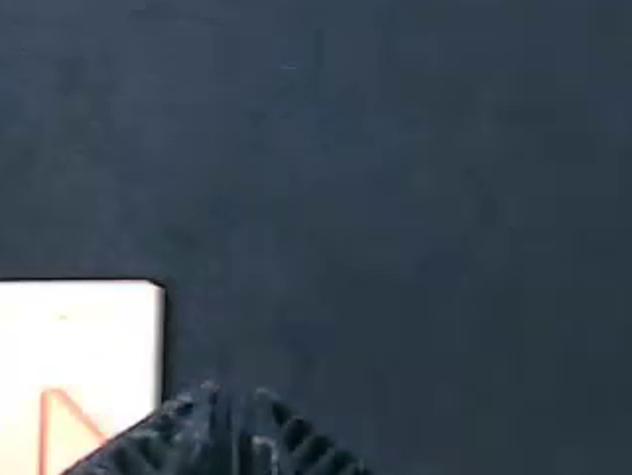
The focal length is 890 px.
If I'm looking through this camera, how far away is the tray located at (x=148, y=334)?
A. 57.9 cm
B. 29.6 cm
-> B. 29.6 cm
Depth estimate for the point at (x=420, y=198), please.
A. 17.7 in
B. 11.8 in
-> B. 11.8 in
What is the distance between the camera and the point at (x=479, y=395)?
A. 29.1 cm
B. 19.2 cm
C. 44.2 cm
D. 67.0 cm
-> A. 29.1 cm
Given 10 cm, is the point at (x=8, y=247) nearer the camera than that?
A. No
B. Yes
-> A. No
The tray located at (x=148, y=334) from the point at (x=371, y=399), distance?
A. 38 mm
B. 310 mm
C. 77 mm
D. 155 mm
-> C. 77 mm
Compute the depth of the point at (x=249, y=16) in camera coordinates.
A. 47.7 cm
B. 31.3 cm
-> B. 31.3 cm
